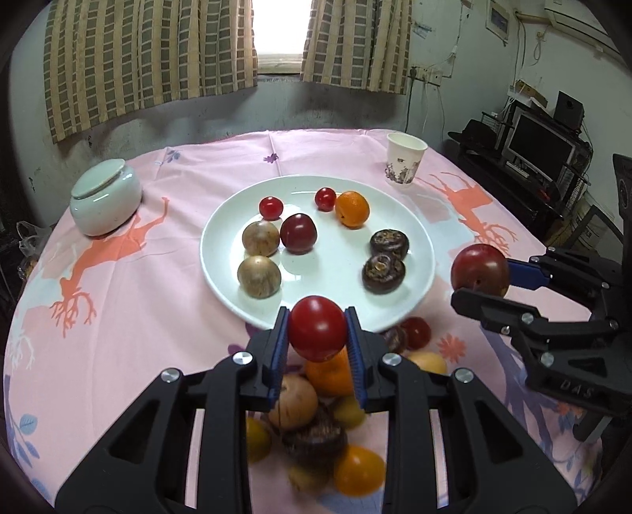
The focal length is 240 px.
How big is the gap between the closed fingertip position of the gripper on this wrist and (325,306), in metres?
0.02

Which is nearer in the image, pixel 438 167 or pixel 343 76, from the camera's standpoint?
pixel 438 167

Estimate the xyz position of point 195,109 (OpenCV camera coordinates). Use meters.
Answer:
(-0.473, -0.554, 0.752)

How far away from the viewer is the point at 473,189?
16.23 inches

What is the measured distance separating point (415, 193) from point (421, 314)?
24.0 centimetres

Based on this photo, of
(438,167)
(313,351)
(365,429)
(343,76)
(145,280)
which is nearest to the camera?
(313,351)

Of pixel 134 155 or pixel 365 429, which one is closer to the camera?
pixel 365 429

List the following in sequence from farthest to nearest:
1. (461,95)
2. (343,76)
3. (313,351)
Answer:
(461,95)
(343,76)
(313,351)

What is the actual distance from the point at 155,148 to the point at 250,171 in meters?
0.73

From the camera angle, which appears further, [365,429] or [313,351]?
[365,429]

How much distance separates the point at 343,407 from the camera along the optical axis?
5.82 inches

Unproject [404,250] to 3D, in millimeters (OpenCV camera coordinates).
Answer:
(99, 0, 257)

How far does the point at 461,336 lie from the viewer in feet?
0.68

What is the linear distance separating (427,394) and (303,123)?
107.1 cm

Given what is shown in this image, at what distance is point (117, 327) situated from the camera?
180mm

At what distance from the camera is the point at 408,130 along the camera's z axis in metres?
1.07

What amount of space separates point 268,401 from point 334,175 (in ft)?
1.27

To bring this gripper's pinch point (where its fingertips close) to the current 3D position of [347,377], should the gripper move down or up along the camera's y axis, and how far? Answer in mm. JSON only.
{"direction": "down", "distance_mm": 53}

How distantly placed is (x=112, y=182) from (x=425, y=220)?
1.565 feet

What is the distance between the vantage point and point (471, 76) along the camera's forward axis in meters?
0.90

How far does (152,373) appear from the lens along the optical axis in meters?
0.16

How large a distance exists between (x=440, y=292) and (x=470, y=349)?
7.6cm

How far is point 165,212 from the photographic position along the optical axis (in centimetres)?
31.1

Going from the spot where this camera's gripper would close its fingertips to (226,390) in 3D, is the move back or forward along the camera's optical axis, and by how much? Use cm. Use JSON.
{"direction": "back", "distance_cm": 6.8}

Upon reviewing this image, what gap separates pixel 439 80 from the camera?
92.2 cm

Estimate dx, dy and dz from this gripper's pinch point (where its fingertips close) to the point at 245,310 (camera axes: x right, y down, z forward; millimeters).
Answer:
(-58, 15, 62)

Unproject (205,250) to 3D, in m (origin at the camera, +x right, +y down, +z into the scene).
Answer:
(-0.110, -0.001, 0.227)
